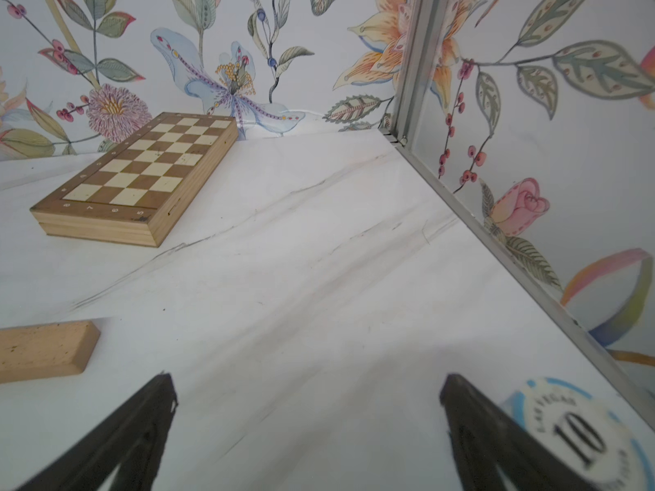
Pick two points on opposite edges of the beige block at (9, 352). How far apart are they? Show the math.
True span ≈ 3.4 cm
Edges: (7, 328), (13, 382)
Span in pixels = √((13 − 7)² + (382 − 328)²) = 54 px
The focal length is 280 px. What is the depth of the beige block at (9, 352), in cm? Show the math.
Depth = focal length × true span / span in pixels = 280 × 3.4 / 54 = 17.6 cm
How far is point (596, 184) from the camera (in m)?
0.240
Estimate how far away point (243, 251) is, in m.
0.261
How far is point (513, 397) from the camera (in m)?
0.172
